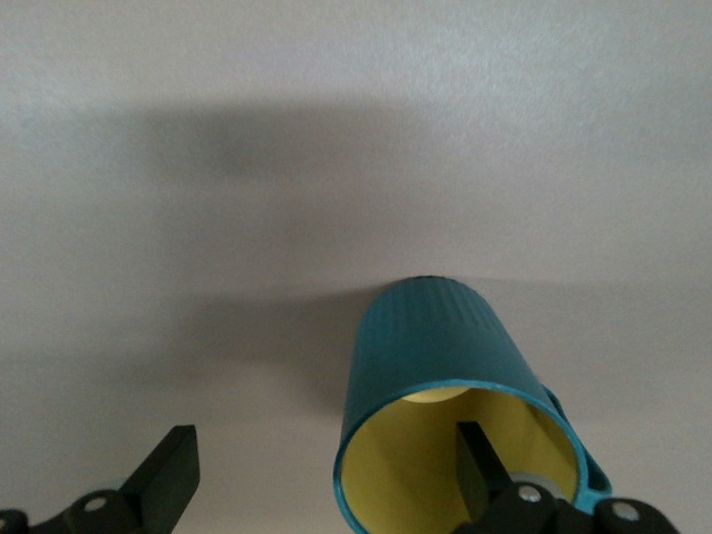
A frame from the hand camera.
[request] What's the length of the vector from point (69, 85) to point (238, 127)? I need it in cm. Just the number.
[reply] 7.8
[request] What's the length of the vector from point (649, 65) to point (6, 249)? I need it in cm. Just the number.
[reply] 32.1
[request] What's the length of the vector from point (615, 127) to point (337, 404)? I need it in cm. Just the number.
[reply] 19.9
[request] Point (69, 85) — depth? I need it in cm. Just the number.
[reply] 19.8
[request] Order point (6, 249) and point (649, 65) by distance to the camera: which is closest?
[reply] point (649, 65)
[request] Which of point (191, 198) and point (337, 404) is at the front, depth-wise?
[reply] point (191, 198)
[request] Estimate depth: point (615, 127). I need it in cm. Just the number.
[reply] 19.4
[request] depth from camera for point (238, 127)
I need it in cm. Just the number.
[reply] 20.2
